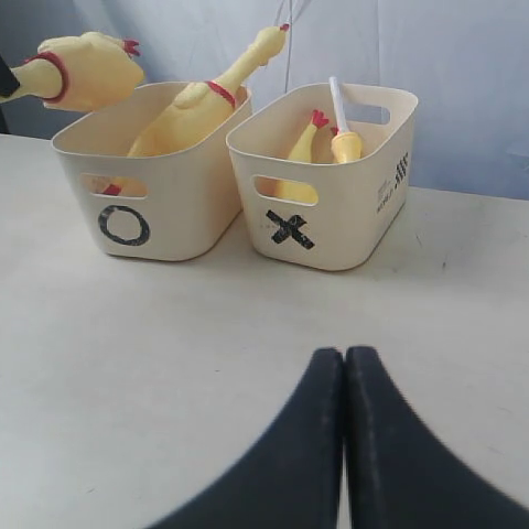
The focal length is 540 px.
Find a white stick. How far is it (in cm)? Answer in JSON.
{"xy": [337, 98], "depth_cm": 73.8}
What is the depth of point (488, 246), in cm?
66.7
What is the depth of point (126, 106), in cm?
71.6
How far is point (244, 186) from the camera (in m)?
0.600
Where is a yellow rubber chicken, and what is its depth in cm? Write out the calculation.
Location: (87, 72)
Endpoints: (68, 36), (68, 109)
Span in pixels = 109 − 36 = 73 px
Physical span ≈ 7.3 cm
Distance from the camera = focal length × physical span ÷ span in pixels = 540 × 7.3 ÷ 73 = 54.0 cm
